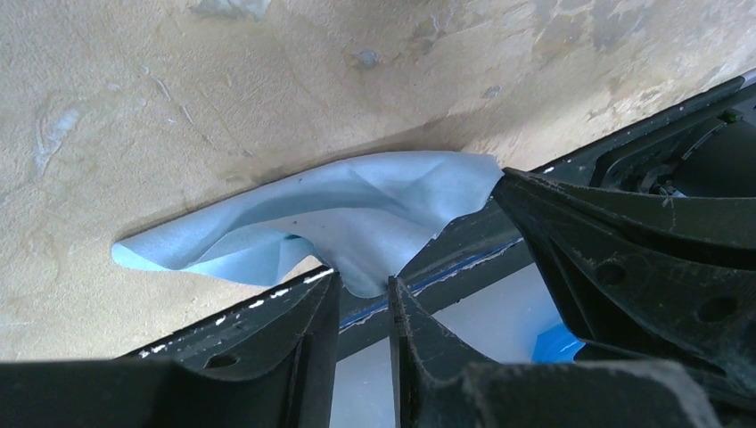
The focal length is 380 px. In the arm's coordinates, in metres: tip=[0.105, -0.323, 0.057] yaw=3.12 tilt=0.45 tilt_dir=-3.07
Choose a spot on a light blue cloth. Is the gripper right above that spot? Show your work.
Light blue cloth: at (357, 211)
Spot straight below the gripper: (349, 253)
Gap right in the picture ≈ 0.011 m
Gap up in the picture ≈ 0.005 m
Picture right, in the arm's axes = (cos(yaw), sin(yaw)) = (cos(3.12), sin(3.12)) = (-1.000, 0.022)
Picture up, in the arm's axes = (-sin(yaw), cos(yaw)) = (-0.022, -1.000)
Move = gap right * picture right + gap up * picture up = 0.011 * (-1.000, 0.022) + 0.005 * (-0.022, -1.000) = (-0.011, -0.005) m
Goal = tip + move = (0.105, -0.323) + (-0.011, -0.005) = (0.094, -0.328) m
Length of the move = sqrt((-0.011)^2 + (-0.005)^2) = 0.012 m
Lined up (within 0.02 m)? 0.012 < 0.02, so yes
